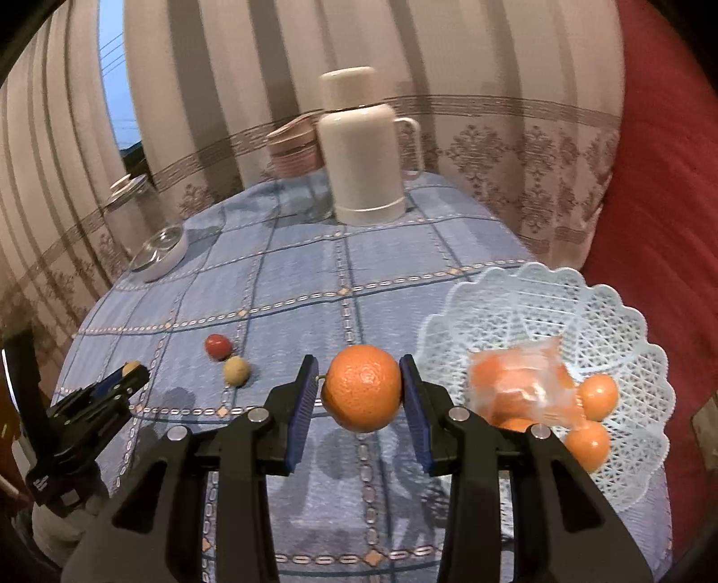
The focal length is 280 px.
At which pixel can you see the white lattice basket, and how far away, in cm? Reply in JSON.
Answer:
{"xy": [583, 309], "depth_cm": 18.7}

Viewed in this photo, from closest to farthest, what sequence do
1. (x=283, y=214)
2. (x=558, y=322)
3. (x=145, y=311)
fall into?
(x=558, y=322) → (x=145, y=311) → (x=283, y=214)

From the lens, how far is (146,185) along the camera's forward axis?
14.59 inches

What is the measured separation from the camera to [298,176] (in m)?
0.399

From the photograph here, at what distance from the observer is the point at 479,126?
0.462 m

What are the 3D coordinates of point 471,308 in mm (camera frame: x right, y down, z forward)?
(94, 12, 209)

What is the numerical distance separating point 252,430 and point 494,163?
0.774 m

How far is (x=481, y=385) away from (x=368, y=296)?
0.164m

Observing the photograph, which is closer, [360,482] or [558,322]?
[360,482]

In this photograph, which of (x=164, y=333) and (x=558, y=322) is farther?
(x=164, y=333)

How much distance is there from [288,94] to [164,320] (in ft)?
1.665

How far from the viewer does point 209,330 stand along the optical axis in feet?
0.986

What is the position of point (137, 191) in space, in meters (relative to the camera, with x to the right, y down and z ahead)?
(-0.389, -0.184, 0.354)

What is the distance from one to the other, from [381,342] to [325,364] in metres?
0.054

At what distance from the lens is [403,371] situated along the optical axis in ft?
0.343

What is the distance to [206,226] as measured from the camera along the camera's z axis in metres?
0.529

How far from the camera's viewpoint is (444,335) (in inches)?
7.67

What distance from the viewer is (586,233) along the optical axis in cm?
68.0
